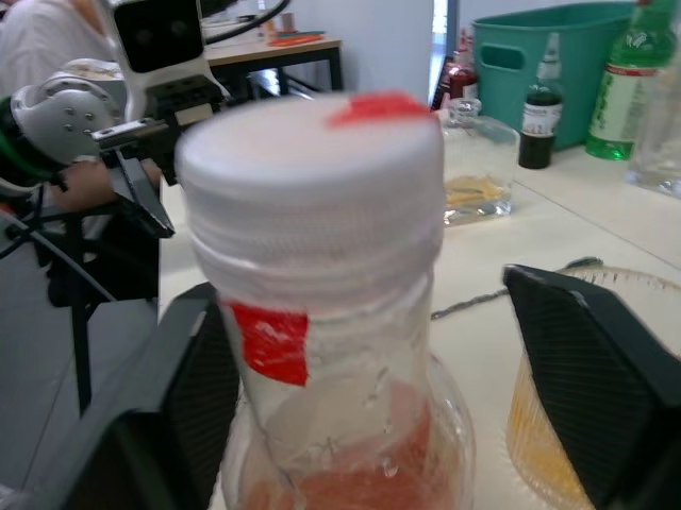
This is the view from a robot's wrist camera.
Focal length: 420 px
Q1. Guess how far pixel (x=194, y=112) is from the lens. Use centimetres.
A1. about 21.6 centimetres

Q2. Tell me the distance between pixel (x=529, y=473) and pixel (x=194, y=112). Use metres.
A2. about 0.244 metres

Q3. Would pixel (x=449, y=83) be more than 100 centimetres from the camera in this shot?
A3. no

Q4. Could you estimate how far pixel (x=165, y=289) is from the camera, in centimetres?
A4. about 34.1 centimetres

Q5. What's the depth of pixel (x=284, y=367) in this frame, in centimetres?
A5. about 6.8 centimetres

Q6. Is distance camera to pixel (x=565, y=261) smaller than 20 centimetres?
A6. no

